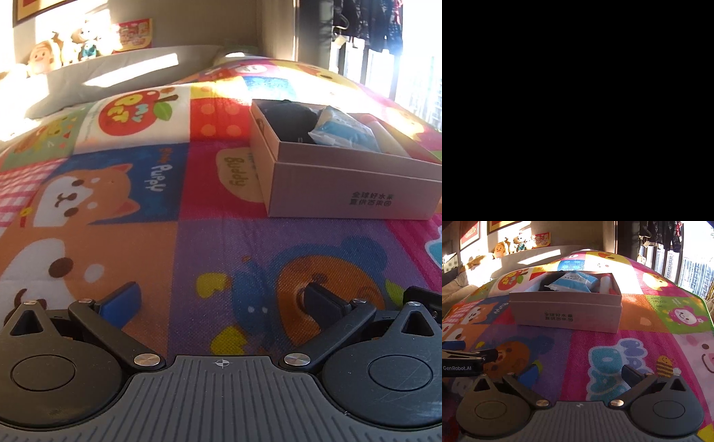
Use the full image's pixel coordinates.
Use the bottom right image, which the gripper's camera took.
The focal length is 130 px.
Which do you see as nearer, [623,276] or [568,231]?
[623,276]

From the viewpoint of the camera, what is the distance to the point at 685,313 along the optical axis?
0.852ft

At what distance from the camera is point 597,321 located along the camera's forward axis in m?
0.20

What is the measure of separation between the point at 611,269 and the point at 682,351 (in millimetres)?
376

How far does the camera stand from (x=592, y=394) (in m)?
0.13

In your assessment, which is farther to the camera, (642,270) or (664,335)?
(642,270)

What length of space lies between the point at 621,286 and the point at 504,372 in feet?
1.33

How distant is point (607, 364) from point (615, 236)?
3.755ft

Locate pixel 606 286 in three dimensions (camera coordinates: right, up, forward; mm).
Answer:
(56, 104, 249)

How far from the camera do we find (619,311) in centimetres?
18.7

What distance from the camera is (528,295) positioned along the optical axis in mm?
193

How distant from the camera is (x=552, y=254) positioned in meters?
1.20

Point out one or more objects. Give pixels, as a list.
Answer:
- window (693, 271)

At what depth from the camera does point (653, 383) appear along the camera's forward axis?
0.233 feet

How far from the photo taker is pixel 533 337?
0.21m

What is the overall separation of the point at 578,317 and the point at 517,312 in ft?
0.39

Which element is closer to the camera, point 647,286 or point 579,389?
point 579,389

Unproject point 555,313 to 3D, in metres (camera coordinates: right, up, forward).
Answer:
(-0.040, 0.037, 0.205)
